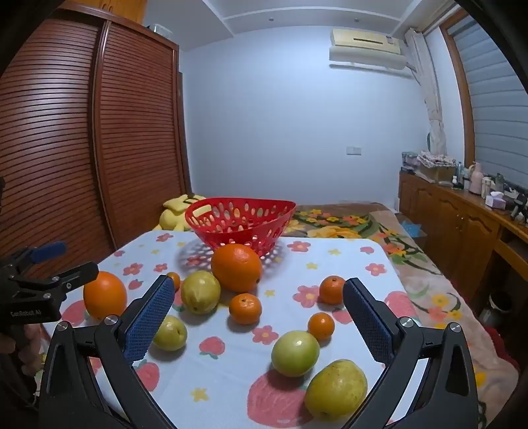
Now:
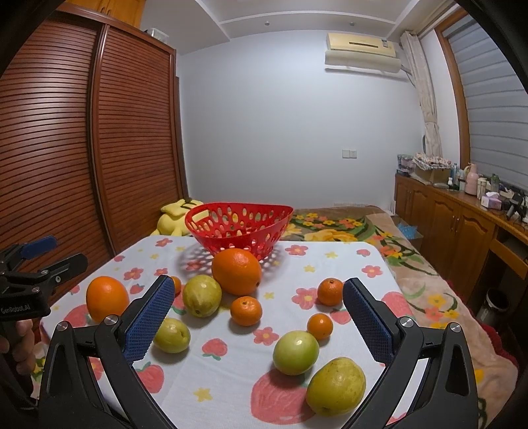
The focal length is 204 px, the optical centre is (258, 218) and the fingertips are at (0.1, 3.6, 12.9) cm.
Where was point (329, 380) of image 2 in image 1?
[329, 384]
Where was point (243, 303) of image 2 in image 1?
[242, 300]
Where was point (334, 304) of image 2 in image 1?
[337, 303]
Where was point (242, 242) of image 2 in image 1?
[243, 238]
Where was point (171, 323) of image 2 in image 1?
[168, 320]
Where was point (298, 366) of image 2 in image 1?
[297, 368]
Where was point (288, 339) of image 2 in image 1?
[288, 339]
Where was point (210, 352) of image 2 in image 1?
[208, 350]
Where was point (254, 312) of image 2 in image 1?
[253, 309]
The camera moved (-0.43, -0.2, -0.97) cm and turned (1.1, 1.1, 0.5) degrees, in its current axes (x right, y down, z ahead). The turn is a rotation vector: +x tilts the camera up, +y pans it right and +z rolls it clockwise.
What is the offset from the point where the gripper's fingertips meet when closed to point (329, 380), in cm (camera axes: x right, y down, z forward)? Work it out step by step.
Same point in image 1: (329, 384)
Lens distortion: too large to triangulate
Depth ≈ 13.1 cm
Right of the camera ≈ 6.3 cm
Down from the camera ≈ 14.5 cm
Offset = (right, down, depth) - fingertips = (6.3, 14.5, 13.1) - (0.1, 3.6, 12.9) = (6.2, 10.9, 0.2) cm
Between the fingers? no
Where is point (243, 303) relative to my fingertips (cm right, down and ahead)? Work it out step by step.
Same point in image 1: (242, 300)
Lens distortion: small
Without the rotation = (242, 300) rotated by (-1.1, -1.1, -0.5) degrees = (239, 305)
Shift in x = 239 - 243 = -4 px, too small to triangulate
Depth ≈ 26.9 cm
Right of the camera ≈ -2.2 cm
Down from the camera ≈ 11.9 cm
Offset = (right, down, depth) - fingertips = (-2.2, 11.9, 26.9) - (0.1, 3.6, 12.9) = (-2.3, 8.3, 14.0) cm
Between the fingers? no
